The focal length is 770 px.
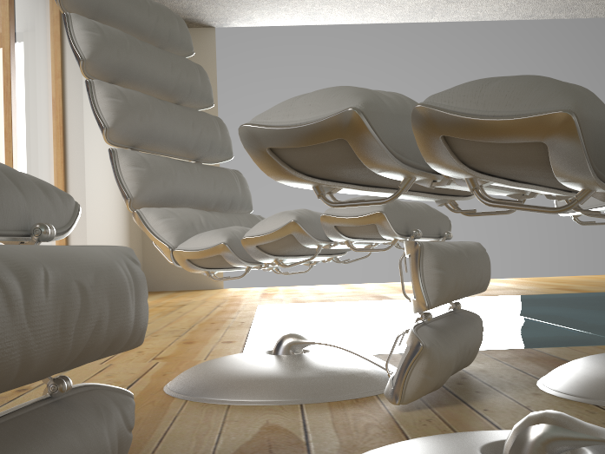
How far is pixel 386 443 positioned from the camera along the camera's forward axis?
114cm

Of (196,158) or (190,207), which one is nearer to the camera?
(190,207)

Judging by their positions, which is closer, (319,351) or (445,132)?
(445,132)

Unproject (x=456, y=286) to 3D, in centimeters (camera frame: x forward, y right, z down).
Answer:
(140, 28, 11)

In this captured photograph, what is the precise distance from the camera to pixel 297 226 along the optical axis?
1425 mm

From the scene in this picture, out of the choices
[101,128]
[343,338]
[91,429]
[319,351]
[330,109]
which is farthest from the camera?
[343,338]

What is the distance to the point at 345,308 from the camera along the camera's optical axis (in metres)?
3.98

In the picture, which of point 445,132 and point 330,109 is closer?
point 445,132

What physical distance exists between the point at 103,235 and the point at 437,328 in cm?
437

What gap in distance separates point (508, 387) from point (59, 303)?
1.13 meters

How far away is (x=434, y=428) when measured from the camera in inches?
48.0

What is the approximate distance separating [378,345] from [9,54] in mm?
2764

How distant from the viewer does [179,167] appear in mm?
1723

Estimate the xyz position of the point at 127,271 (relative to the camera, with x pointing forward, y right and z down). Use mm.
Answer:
(813, -185, 47)

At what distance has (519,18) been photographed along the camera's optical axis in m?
7.30

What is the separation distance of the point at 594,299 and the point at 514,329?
5.22ft

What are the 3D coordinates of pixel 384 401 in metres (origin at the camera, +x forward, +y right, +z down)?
(1.45, 0.16, 0.33)

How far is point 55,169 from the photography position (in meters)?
4.87

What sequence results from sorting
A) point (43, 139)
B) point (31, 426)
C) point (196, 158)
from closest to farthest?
point (31, 426) → point (196, 158) → point (43, 139)

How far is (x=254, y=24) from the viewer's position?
23.6ft

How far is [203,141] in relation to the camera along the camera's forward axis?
1.93m

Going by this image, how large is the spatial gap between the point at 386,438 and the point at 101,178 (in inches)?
185

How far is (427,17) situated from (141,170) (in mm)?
6050
